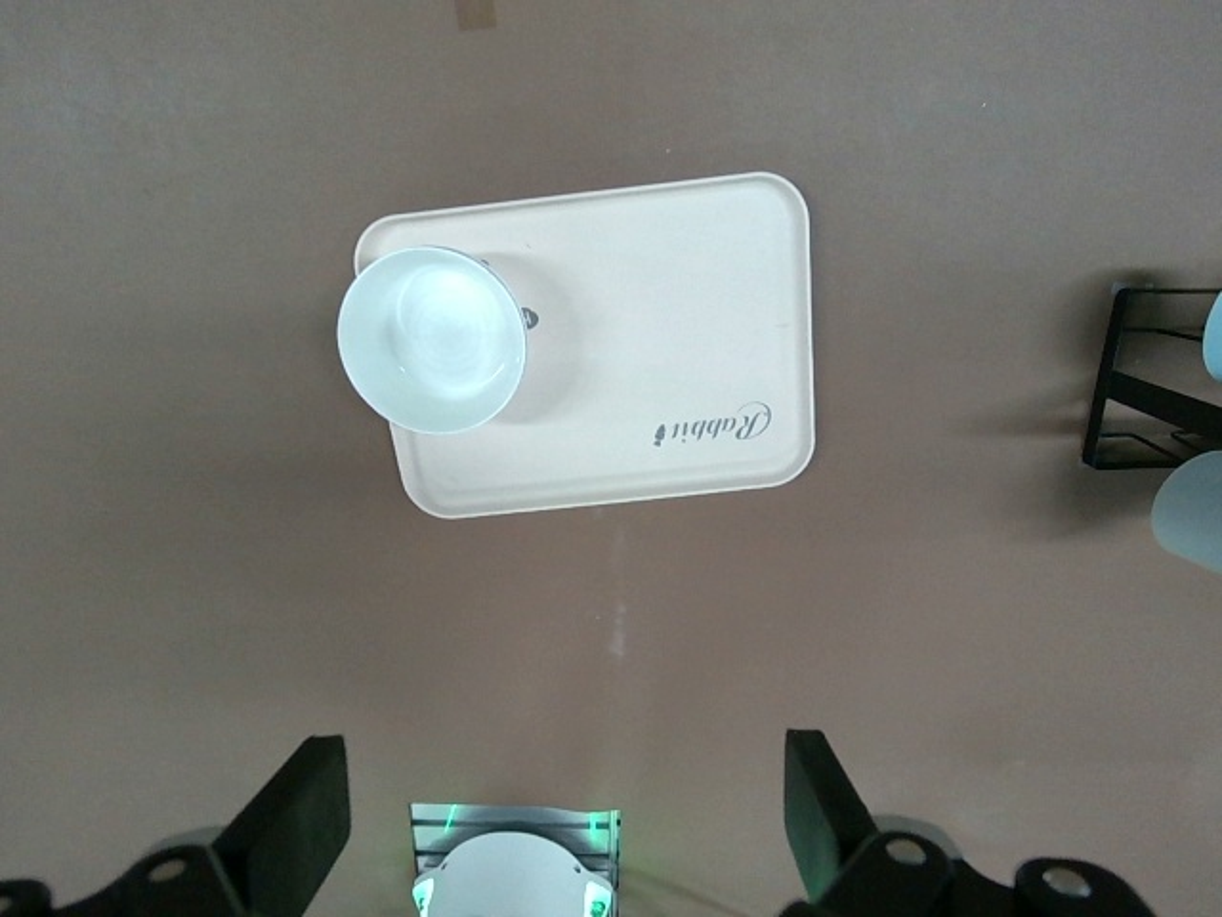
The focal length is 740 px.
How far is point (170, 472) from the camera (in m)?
0.565
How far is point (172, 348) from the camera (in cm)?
53.1
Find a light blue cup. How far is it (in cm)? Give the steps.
Pixel: (430, 333)
Opposite edges: (338, 340), (526, 340)
Size in the image = 526 - 338 = 188 px
True size ≈ 11.8 cm
Distance from the camera = focal length × true size / size in the image = 740 × 11.8 / 188 = 46.4 cm
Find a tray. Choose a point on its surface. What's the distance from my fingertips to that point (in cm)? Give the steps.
Where the fingertips would meet: pixel (570, 746), depth ≈ 16.4 cm
Tray: pixel (669, 383), depth ≈ 53.6 cm
Ahead = object depth - fingertip depth = 53.6 - 16.4 = 37.2 cm
Right of the fingertips ≈ 4.8 cm
Down from the fingertips ≈ -12.3 cm
Total distance = √(ahead² + right² + down²) = √(37.2² + 4.8² + (-12.3)²) = 39.5 cm
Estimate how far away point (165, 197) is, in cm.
49.6
